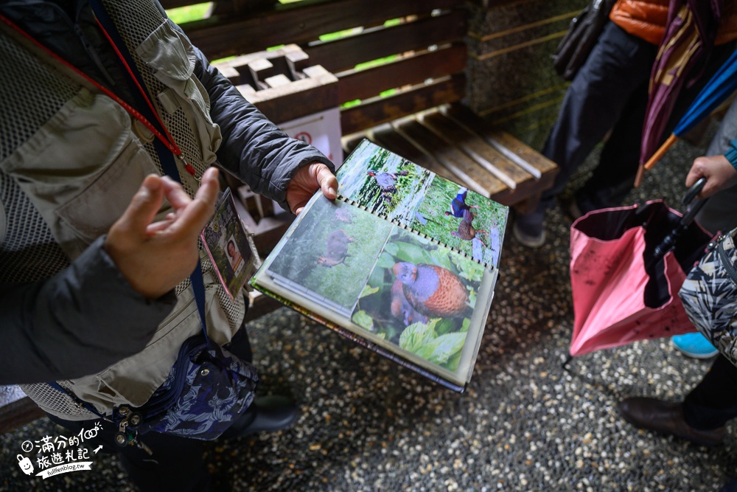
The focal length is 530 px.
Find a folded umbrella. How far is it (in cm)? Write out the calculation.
Location: (631, 273)
Endpoints: (569, 358), (700, 180)
Size in pixels = √((700 - 569)² + (358 - 180)²) = 221 px
Real size ≈ 44.4 cm
Depth = focal length × real size / size in pixels = 530 × 44.4 / 221 = 106.5 cm
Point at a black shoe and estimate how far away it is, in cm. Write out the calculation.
Location: (666, 420)
Endpoints: (619, 403), (721, 440)
Size in pixels = √((721 - 619)² + (440 - 403)²) = 109 px
Real size ≈ 23.9 cm
Depth = focal length × real size / size in pixels = 530 × 23.9 / 109 = 116.2 cm
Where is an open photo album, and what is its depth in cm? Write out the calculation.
Location: (394, 263)
Endpoints: (299, 215), (487, 312)
Size in pixels = √((487 - 299)² + (312 - 215)²) = 212 px
Real size ≈ 28.2 cm
Depth = focal length × real size / size in pixels = 530 × 28.2 / 212 = 70.5 cm
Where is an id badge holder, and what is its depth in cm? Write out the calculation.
Location: (230, 246)
Endpoints: (222, 192), (239, 291)
Size in pixels = √((239 - 222)² + (291 - 192)²) = 100 px
Real size ≈ 14.0 cm
Depth = focal length × real size / size in pixels = 530 × 14.0 / 100 = 74.2 cm
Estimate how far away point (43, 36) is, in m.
0.54
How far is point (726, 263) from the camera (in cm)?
81.8
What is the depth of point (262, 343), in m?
1.35
